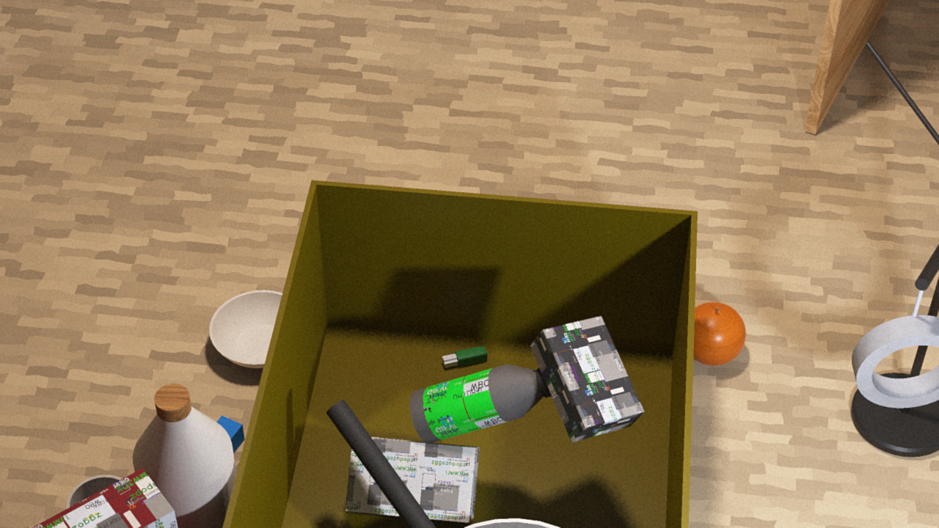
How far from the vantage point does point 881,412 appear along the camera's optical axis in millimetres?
1837

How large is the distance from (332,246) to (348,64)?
18.81 inches

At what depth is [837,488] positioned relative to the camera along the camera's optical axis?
1.78 metres

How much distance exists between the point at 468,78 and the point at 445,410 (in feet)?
2.23

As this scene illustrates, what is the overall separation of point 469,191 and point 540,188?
0.282 ft

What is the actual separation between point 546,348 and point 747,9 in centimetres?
88.4

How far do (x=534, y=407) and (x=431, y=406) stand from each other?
20.4 cm

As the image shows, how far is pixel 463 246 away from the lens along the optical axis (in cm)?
182.1

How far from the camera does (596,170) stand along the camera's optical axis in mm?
2117

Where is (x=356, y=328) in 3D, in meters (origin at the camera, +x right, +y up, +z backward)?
(-0.128, -0.072, -1.932)

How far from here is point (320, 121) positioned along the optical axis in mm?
2178

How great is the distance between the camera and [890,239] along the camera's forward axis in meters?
2.04

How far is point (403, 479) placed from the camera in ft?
5.57

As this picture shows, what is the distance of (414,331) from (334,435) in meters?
0.17

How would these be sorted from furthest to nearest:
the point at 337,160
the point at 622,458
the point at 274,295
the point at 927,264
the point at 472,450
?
the point at 337,160, the point at 274,295, the point at 622,458, the point at 472,450, the point at 927,264

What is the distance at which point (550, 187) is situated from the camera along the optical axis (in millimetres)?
2096

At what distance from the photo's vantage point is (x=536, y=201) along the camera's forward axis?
5.787ft

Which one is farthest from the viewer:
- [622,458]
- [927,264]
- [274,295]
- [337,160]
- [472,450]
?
[337,160]

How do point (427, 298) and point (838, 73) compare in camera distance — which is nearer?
point (427, 298)

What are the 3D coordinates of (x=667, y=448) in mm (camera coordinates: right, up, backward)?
(209, -195, -1817)

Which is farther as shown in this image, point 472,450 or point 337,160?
point 337,160

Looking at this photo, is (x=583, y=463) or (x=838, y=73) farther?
(x=838, y=73)

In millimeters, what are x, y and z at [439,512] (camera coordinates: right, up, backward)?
(-29, -245, -1692)
